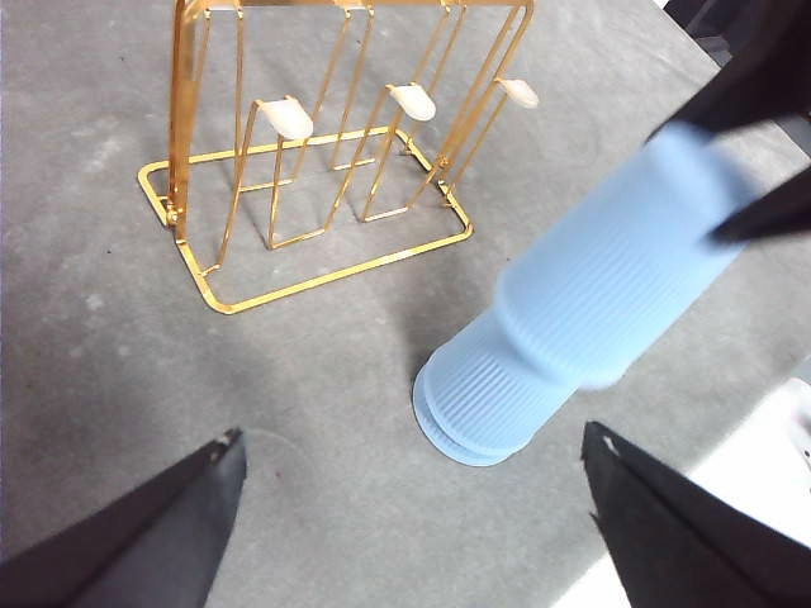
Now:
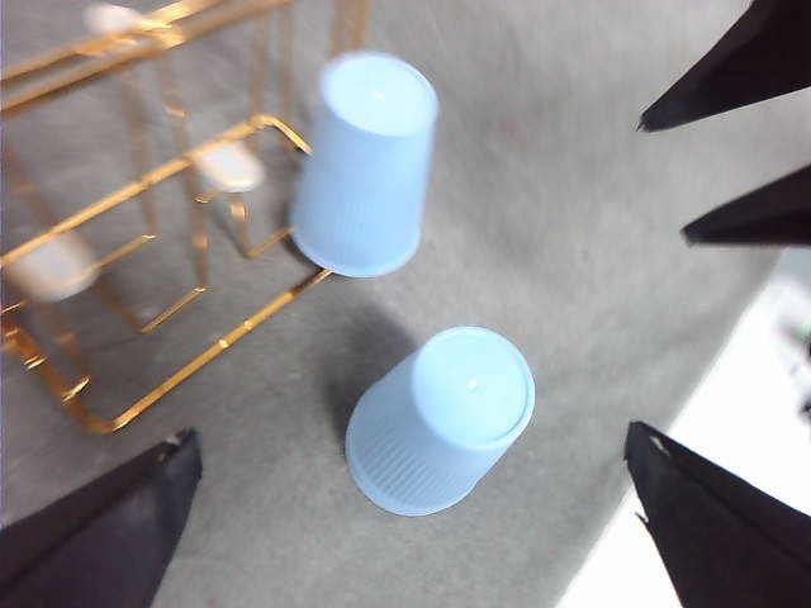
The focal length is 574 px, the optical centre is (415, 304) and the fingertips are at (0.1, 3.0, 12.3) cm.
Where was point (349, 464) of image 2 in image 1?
[414, 402]
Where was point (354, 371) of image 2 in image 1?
[429, 333]
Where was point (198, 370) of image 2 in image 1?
[305, 290]
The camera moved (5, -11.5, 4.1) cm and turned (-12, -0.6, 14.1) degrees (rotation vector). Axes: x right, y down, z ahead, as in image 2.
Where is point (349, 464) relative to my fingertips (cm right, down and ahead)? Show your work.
Match in image 1: (414, 402)
Lens distortion: small
Without the rotation = (414, 402) rotated by (12, 0.6, -14.1) degrees = (429, 279)
Shift in y = 279 - 464 = -185 px
Pixels from centre = 279 - 304 = -25 px
Depth = (focal length * move down - pixels from centre * move ahead) / shift = (574 * (-11.5) - (-25) * 4.1) / (-185) = (-6601 - (-102.5)) / (-185) = -6498.5 / (-185) = 35.1 cm
Right of the camera = (x - centre x) * depth / focal length = (349 - 415) * 35.1 / 574 = -4.0 cm
Down from the camera = (y - centre y) * depth / focal length = (464 - 304) * 35.1 / 574 = 9.8 cm
Offset = (right, down, depth) - fingertips = (-4.0, 9.8, 35.1) - (0.1, 3.0, 12.3) = (-4.1, 6.8, 22.8) cm
Would closing now pinch that exact spot? no
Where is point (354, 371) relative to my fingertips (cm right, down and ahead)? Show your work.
Match in image 1: (429, 333)
Lens distortion: small
Without the rotation = (429, 333) rotated by (12, 0.6, -14.1) degrees = (427, 208)
Shift in y = 208 - 371 = -163 px
Pixels from centre = 208 - 304 = -96 px
Depth = (focal length * move down - pixels from centre * move ahead) / shift = (574 * (-11.5) - (-96) * 4.1) / (-163) = (-6601 - (-393.6)) / (-163) = -6207.4 / (-163) = 38.1 cm
Right of the camera = (x - centre x) * depth / focal length = (354 - 415) * 38.1 / 574 = -4.0 cm
Down from the camera = (y - centre y) * depth / focal length = (371 - 304) * 38.1 / 574 = 4.4 cm
Offset = (right, down, depth) - fingertips = (-4.0, 4.4, 38.1) - (0.1, 3.0, 12.3) = (-4.1, 1.4, 25.8) cm
Would closing now pinch that exact spot? no
